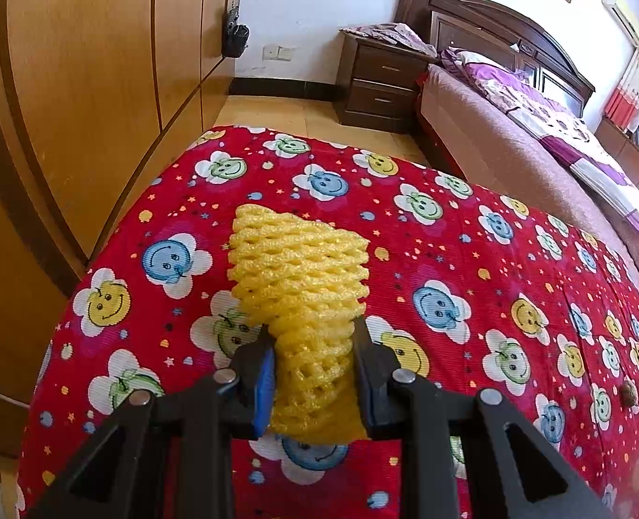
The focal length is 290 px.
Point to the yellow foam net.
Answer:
(299, 275)

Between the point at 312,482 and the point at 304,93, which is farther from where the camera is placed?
the point at 304,93

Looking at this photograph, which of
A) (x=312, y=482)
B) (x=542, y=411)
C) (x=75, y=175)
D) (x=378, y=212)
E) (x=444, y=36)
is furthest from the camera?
(x=444, y=36)

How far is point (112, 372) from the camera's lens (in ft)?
0.32

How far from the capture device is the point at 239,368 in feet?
0.28

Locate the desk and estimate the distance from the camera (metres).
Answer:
(487, 266), 0.175 metres

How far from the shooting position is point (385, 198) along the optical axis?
0.656ft

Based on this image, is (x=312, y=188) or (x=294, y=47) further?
(x=294, y=47)

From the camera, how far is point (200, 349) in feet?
0.38

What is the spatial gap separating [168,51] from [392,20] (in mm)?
1436

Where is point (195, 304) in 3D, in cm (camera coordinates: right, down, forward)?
(-5.9, 2.1, 12.7)

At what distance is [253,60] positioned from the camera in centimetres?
140.0

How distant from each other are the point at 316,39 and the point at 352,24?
0.788 ft

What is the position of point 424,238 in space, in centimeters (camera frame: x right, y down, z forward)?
(6.9, -1.3, 18.1)

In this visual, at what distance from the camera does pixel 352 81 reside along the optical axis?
1281 millimetres

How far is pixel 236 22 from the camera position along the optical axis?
3.174 feet

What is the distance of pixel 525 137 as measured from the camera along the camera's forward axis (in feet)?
2.60

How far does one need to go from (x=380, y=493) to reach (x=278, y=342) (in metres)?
0.08

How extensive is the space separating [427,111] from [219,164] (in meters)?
1.43
